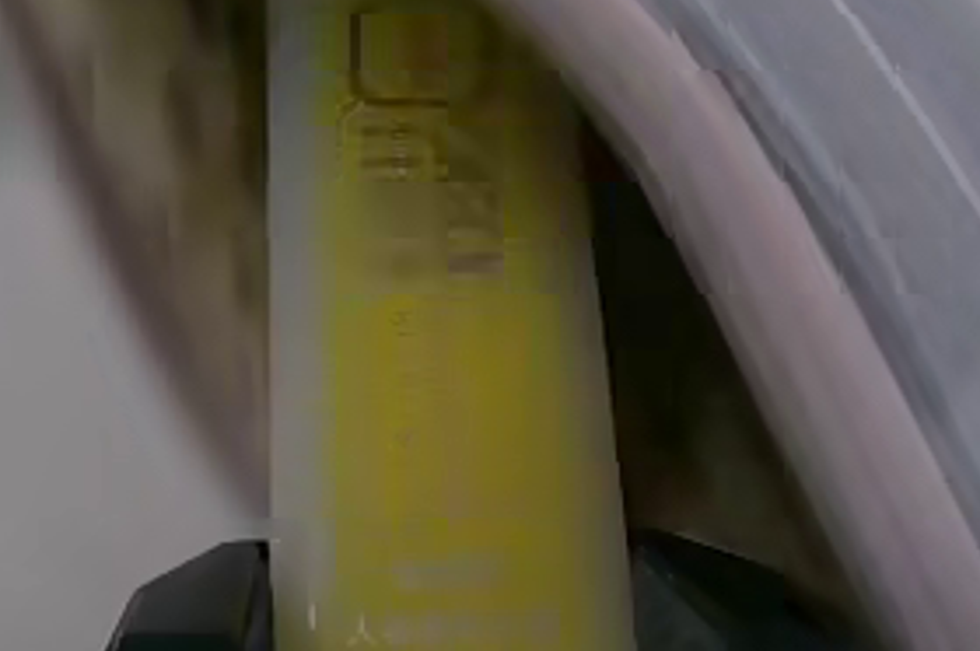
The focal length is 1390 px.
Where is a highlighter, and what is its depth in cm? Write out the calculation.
Location: (442, 393)
Edges: (270, 405), (606, 394)
Size in pixels = √((606 − 270)² + (405 − 394)²) = 336 px
Actual size ≈ 2.3 cm
Depth = focal length × actual size ÷ size in pixels = 1390 × 2.3 ÷ 336 = 9.5 cm
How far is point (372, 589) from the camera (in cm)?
9.1
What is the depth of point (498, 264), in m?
0.10
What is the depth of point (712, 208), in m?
0.08
